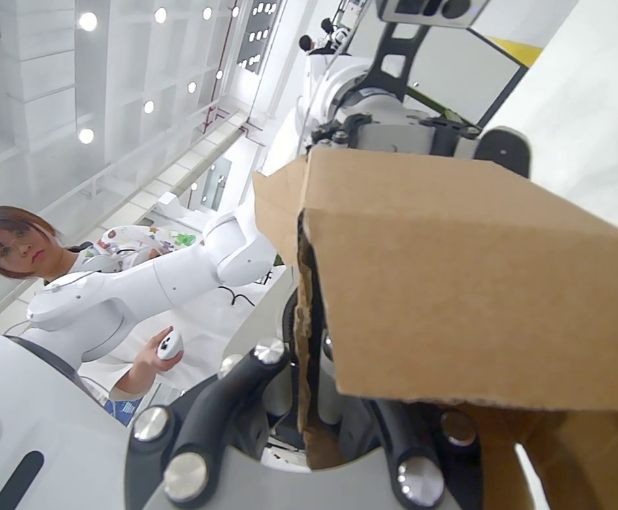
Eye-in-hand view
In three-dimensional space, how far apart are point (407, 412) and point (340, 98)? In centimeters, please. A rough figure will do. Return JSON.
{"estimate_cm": 27}

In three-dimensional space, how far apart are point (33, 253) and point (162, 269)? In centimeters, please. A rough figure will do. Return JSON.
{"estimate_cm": 47}

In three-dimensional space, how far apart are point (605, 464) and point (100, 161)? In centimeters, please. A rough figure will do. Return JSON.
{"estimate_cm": 604}

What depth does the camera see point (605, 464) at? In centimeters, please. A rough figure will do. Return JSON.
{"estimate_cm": 6}

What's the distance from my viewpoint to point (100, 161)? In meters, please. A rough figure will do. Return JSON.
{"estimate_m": 4.85}

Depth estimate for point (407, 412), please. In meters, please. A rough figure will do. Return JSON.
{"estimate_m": 0.06}

